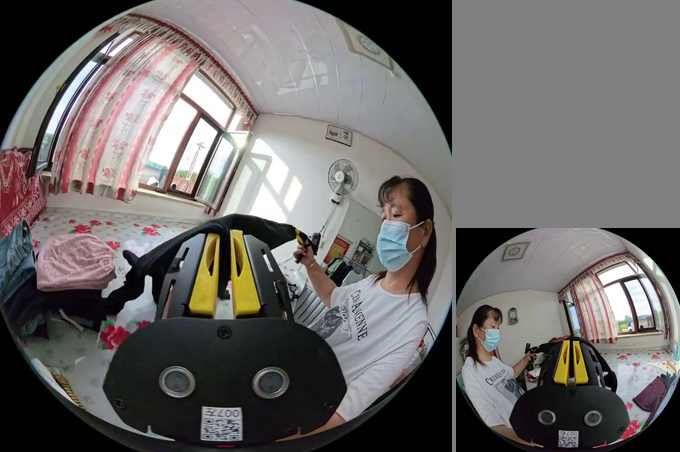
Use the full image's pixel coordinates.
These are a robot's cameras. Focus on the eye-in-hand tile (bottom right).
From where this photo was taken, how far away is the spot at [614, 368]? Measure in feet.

2.9 feet

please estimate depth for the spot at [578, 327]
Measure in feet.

7.6 feet

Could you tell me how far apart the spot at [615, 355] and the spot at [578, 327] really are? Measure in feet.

5.1 feet

